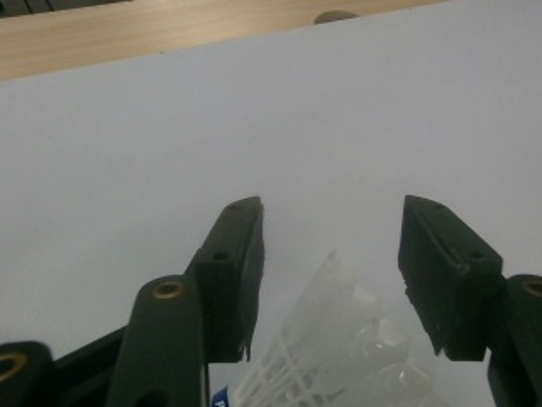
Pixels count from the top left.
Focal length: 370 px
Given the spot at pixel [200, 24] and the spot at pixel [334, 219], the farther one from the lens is the spot at pixel [200, 24].
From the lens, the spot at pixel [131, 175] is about 19.3 cm away.
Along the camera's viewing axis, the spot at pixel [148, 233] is 17.6 cm out.
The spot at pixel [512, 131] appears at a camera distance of 22.5 cm.
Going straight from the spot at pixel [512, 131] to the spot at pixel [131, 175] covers 23.1 cm.
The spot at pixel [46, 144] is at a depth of 20.1 cm.
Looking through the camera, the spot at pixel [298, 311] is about 15.8 cm away.
